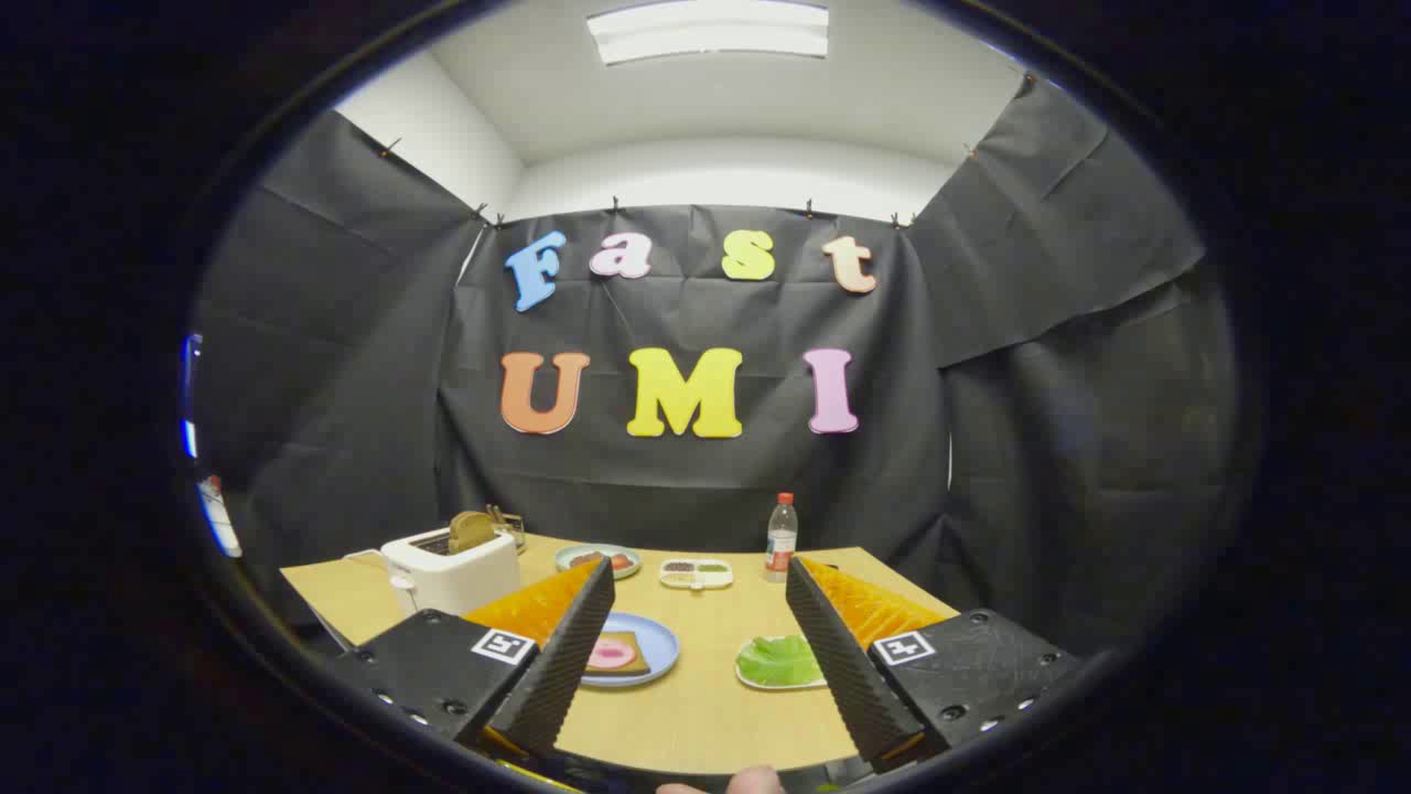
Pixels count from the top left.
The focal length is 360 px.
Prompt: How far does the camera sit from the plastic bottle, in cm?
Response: 68.2

